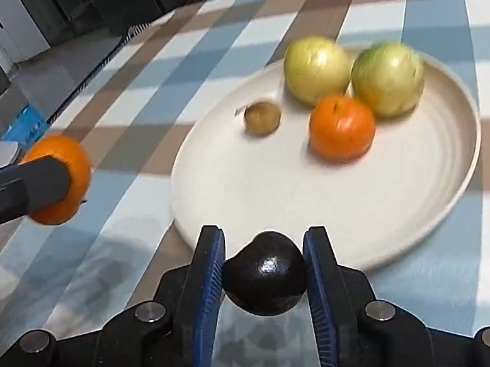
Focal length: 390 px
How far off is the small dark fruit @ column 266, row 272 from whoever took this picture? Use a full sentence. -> From the viewpoint of this photo, the small dark fruit @ column 266, row 272 is 4 in away.
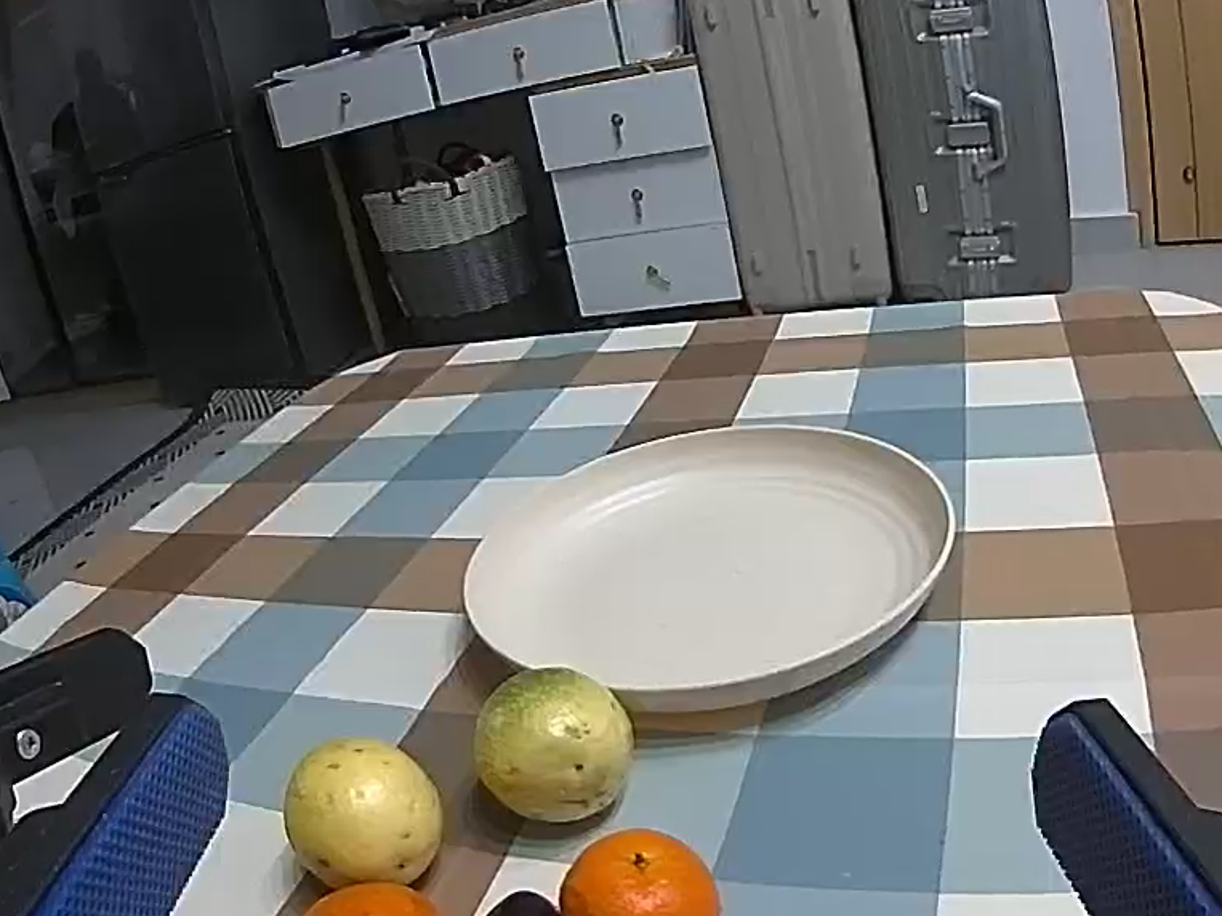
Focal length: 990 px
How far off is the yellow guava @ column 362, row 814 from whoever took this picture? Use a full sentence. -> From the viewpoint of this photo, the yellow guava @ column 362, row 814 is 10 in away.
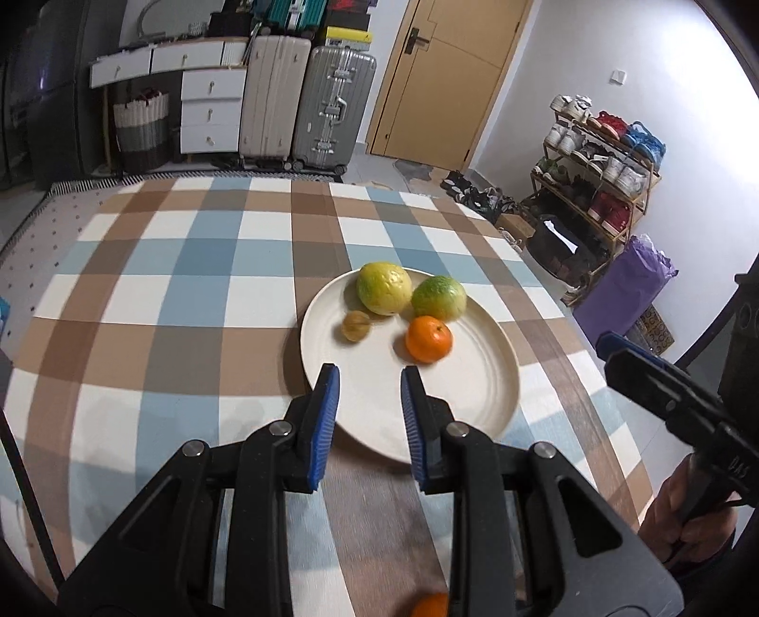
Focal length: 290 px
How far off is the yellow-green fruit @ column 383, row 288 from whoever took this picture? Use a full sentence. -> From the viewpoint of this photo, the yellow-green fruit @ column 383, row 288 is 10 in away.
